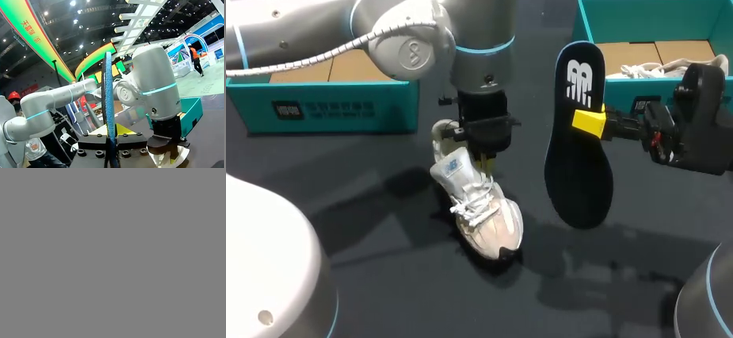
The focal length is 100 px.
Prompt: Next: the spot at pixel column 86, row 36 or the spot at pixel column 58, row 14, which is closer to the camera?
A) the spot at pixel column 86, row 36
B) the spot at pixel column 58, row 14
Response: B

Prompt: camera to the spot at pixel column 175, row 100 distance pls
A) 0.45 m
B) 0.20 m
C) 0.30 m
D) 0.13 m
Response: B

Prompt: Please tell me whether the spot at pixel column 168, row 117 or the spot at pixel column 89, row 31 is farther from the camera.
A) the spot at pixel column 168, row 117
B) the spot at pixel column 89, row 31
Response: B

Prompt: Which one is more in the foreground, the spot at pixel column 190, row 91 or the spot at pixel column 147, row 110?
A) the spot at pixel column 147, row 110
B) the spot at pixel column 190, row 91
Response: A

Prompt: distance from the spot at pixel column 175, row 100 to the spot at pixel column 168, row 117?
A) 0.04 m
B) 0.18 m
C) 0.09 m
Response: A

